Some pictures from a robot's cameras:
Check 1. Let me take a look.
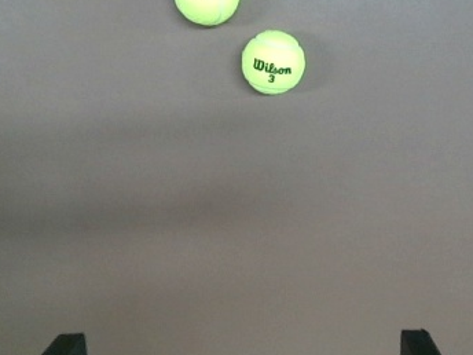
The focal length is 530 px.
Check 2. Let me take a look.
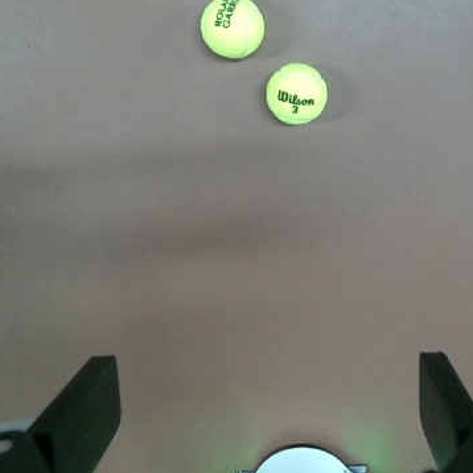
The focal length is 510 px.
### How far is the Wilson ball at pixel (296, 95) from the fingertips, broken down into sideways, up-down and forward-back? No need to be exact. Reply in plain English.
Seen from the gripper's frame, the fingertips reach the Wilson ball at pixel (296, 95) by moving 1 centimetre right, 10 centimetres up and 40 centimetres forward.

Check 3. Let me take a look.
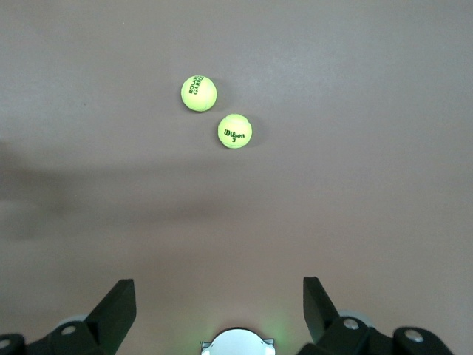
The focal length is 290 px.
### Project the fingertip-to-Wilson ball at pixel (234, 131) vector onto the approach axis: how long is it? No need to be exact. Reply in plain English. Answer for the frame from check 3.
The forward distance from the fingertips along the gripper's pointing direction to the Wilson ball at pixel (234, 131) is 40 centimetres.

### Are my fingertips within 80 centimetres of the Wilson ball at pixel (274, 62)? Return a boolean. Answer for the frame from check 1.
True

